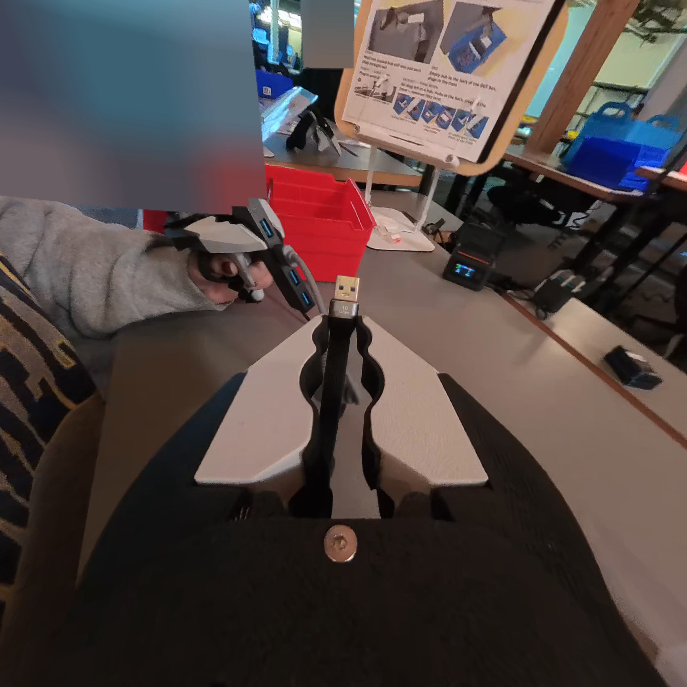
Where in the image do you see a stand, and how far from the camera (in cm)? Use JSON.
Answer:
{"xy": [438, 78], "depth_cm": 48.5}

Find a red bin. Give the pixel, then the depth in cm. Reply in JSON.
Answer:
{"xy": [323, 223], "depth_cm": 36.9}

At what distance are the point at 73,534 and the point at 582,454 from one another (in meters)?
0.452

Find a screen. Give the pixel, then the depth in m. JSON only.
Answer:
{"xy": [467, 270], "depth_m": 0.506}

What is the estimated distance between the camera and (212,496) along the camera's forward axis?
6.1 centimetres

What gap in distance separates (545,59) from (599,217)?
386.0 centimetres

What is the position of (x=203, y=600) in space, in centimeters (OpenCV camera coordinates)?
(-2.1, 3.9, 4.4)

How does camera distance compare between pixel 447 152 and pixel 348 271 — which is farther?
pixel 447 152

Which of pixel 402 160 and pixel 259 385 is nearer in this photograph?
pixel 259 385

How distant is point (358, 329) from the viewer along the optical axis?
124mm

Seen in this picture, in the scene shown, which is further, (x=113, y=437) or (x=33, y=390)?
(x=113, y=437)

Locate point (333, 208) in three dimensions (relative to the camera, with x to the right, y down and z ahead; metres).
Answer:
(-0.019, -0.255, 0.546)

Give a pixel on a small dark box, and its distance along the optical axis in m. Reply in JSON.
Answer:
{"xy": [632, 368], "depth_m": 0.401}

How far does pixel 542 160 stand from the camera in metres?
1.761

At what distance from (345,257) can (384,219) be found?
1.023 feet

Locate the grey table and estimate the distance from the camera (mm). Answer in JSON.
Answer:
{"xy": [464, 353], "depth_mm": 392}

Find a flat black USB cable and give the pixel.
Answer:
[334, 379]

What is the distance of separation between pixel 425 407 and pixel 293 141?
970mm

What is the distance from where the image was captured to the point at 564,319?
19.95 inches

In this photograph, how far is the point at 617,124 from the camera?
1.534 metres

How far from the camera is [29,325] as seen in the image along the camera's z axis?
220mm

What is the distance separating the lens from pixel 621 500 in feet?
0.909

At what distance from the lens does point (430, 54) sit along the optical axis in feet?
1.580
